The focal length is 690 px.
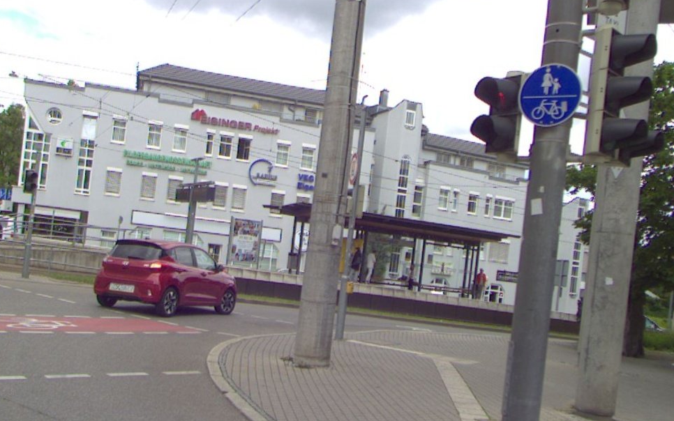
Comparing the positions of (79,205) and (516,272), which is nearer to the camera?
(79,205)

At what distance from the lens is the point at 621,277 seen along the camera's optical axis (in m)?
7.55

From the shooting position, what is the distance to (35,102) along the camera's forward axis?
4204cm

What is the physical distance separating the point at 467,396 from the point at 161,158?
38.5m

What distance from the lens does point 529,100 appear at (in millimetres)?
4976

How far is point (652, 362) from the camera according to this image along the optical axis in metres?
18.5

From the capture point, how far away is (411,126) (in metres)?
50.5

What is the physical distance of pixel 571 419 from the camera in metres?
7.35

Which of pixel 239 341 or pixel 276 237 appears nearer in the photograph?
pixel 239 341

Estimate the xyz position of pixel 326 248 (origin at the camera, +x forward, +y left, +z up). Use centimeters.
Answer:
(916, 15, -49)

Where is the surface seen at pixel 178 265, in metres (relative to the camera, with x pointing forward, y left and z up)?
(13.69, 3.24, -1.09)

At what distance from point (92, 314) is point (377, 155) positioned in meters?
39.9

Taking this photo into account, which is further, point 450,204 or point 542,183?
point 542,183

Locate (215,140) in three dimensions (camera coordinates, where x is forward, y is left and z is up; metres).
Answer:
(45.31, 8.10, 4.44)

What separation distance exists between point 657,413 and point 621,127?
5.95 metres

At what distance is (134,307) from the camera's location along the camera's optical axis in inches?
576

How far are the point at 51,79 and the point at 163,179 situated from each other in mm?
9488

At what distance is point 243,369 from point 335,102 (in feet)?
11.8

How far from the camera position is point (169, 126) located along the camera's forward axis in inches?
1749

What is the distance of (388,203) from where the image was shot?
4969cm

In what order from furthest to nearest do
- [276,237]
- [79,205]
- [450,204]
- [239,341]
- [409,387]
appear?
[450,204] > [276,237] > [79,205] > [239,341] > [409,387]

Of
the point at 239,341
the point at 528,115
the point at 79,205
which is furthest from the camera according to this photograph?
the point at 79,205

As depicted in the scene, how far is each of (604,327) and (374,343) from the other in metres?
6.17
